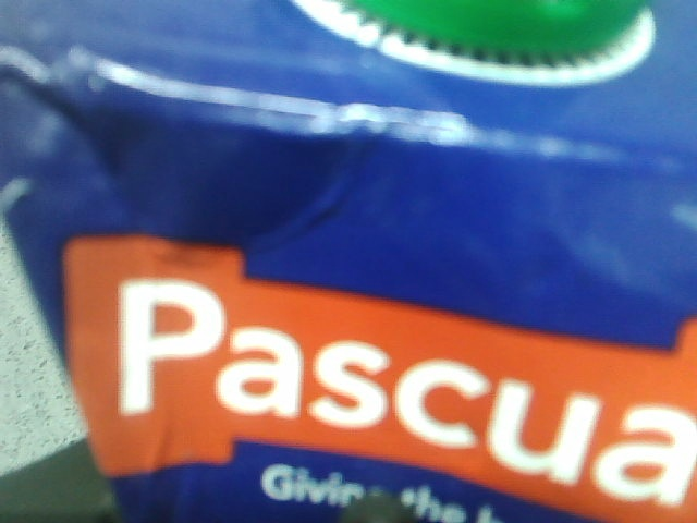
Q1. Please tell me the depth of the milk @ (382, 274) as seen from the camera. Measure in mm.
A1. about 36 mm

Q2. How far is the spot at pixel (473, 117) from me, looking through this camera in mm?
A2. about 35 mm

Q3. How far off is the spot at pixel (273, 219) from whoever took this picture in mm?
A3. about 36 mm

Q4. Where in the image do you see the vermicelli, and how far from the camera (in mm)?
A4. vermicelli not found

